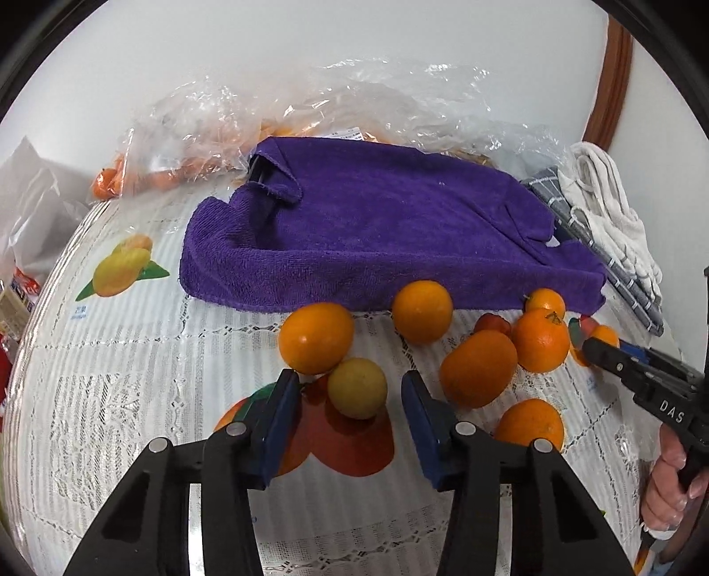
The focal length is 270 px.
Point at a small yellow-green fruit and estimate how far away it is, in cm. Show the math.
Pixel: (357, 388)
Opposite edges: (327, 388), (387, 388)
Span in the image = 387 - 327 = 60 px
Physical span ≈ 2.5 cm
Depth = focal length × physical span / span in the image = 270 × 2.5 / 60 = 11.2 cm
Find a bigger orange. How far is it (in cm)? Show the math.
Pixel: (316, 337)
Opposite edges: (277, 339), (352, 339)
Span in the image = 352 - 277 = 75 px
Physical span ≈ 3.3 cm
Depth = focal length × physical span / span in the image = 270 × 3.3 / 75 = 11.9 cm
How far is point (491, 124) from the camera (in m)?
0.27
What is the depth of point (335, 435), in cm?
11.2
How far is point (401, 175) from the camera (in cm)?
28.4
